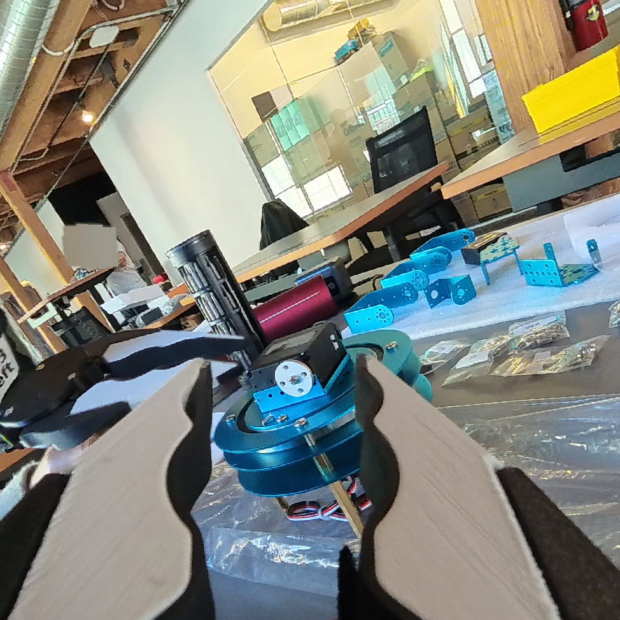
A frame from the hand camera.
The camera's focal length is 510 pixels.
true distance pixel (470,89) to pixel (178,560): 4702 mm
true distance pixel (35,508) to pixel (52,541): 9 mm
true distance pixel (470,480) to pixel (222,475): 341 mm
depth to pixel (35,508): 78 mm
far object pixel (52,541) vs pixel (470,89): pixel (470,89)
